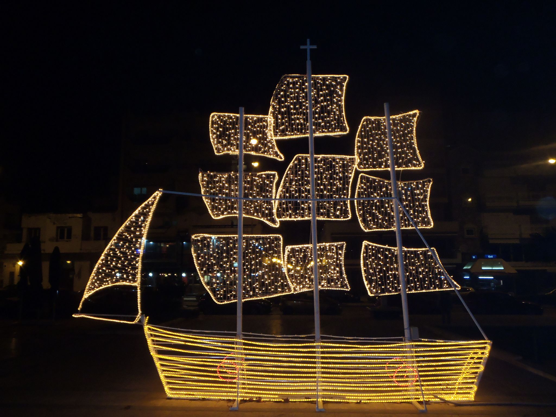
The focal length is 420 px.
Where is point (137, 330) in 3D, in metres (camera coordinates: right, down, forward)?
(-4.44, 3.87, 13.34)

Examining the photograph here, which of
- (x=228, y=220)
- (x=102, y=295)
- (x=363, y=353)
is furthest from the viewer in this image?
(x=228, y=220)

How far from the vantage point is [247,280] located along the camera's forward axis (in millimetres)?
5992

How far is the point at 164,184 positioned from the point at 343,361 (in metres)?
26.0

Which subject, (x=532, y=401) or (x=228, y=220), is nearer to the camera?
(x=532, y=401)

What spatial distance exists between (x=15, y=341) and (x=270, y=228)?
9816 millimetres

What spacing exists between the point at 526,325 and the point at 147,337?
43.5 ft

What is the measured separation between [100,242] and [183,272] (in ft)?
21.6

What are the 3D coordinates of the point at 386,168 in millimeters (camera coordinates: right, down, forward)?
(1607, -598, 6254)

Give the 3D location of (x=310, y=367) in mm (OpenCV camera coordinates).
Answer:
(582, 2880, 7633)

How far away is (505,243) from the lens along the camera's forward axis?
2877cm

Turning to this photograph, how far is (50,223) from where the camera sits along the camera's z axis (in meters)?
29.4

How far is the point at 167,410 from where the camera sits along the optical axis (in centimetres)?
513

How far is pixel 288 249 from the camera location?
20.0ft

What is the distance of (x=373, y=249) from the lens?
609 centimetres

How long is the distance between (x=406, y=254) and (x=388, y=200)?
0.85 meters

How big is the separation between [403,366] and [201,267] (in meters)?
2.96

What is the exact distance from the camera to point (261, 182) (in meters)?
6.28

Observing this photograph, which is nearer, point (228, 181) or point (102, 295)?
point (228, 181)

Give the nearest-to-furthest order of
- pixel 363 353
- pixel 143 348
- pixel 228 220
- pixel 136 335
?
pixel 363 353 → pixel 143 348 → pixel 136 335 → pixel 228 220

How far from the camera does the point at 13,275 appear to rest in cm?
3012

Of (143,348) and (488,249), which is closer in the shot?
(143,348)

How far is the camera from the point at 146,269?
28156 millimetres
